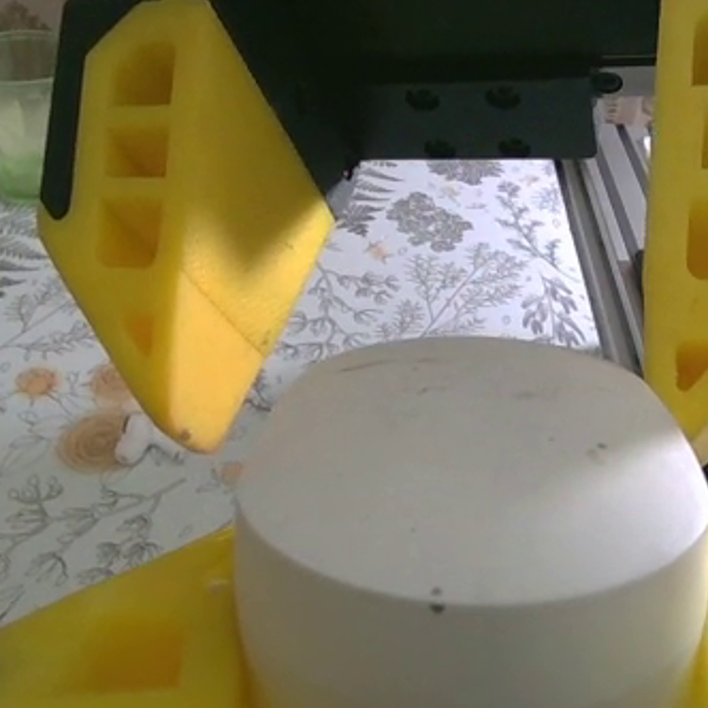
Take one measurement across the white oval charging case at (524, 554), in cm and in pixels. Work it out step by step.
Actual size ≈ 3.5 cm
Edges: (235, 554), (706, 554)
Size in pixels = 706 - 235 = 471 px
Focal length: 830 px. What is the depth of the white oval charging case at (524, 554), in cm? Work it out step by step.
Distance from the camera = focal length * actual size / size in pixels = 830 * 3.5 / 471 = 6.2 cm
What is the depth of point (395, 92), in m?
0.16
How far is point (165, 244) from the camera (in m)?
0.11
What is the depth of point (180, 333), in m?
0.11
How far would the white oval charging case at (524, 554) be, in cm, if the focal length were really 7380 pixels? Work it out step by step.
Distance from the camera = focal length * actual size / size in pixels = 7380 * 3.5 / 471 = 54.8 cm
